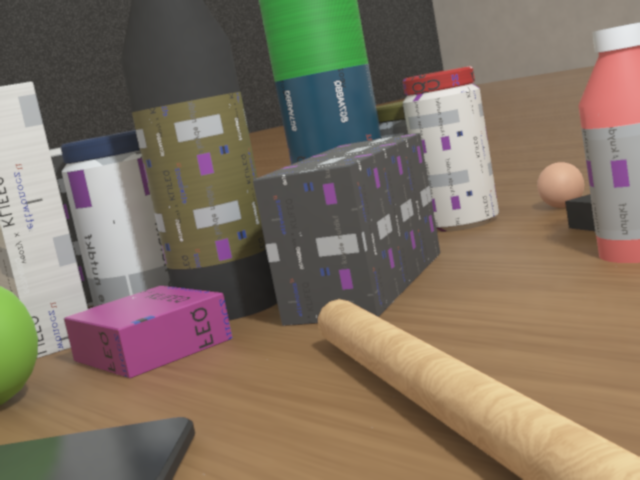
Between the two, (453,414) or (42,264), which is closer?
(453,414)

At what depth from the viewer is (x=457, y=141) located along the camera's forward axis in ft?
2.438

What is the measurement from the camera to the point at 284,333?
1.785 feet

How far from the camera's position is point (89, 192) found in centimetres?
64.7

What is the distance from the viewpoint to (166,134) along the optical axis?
582 millimetres

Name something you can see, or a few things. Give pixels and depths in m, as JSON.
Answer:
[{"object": "ball", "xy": [560, 184], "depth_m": 0.754}, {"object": "jar", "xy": [453, 147], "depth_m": 0.744}]

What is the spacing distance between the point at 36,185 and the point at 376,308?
245 mm

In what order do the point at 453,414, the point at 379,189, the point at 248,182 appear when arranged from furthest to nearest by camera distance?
the point at 248,182 > the point at 379,189 > the point at 453,414

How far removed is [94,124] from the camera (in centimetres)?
337.4

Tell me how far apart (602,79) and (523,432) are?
0.322 meters

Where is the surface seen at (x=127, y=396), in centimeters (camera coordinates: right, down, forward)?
(-10.5, 8.5, 47.9)

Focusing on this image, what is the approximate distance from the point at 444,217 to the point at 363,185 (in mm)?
236

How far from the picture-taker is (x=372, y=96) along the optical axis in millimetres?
808

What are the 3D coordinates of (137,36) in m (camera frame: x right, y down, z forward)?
(-0.120, -0.134, 0.580)

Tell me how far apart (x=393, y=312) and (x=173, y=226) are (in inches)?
6.43

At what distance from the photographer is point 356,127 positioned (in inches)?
31.02

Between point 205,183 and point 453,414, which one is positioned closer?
point 453,414

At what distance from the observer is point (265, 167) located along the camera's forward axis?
6.023ft
